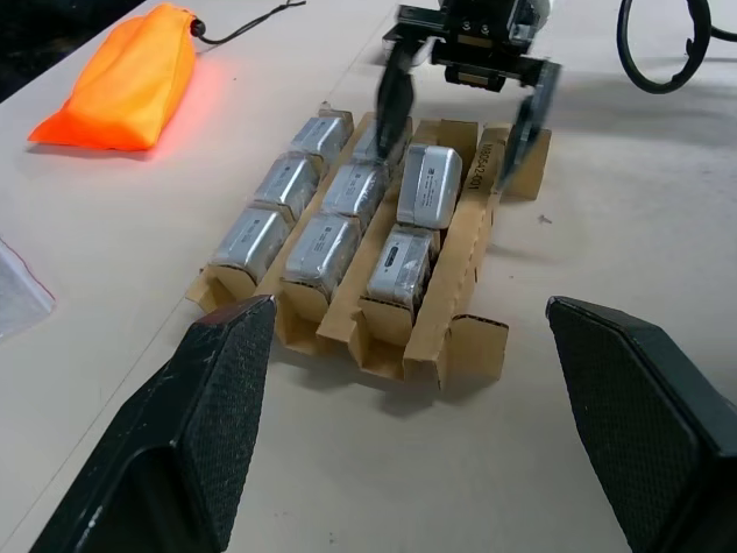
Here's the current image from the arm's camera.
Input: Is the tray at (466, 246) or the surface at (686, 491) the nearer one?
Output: the surface at (686, 491)
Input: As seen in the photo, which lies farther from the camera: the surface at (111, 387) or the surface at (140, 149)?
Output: the surface at (140, 149)
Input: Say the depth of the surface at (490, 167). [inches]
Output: around 10.7 inches
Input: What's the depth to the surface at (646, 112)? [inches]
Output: around 13.5 inches
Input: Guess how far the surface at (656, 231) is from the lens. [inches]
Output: around 10.8 inches
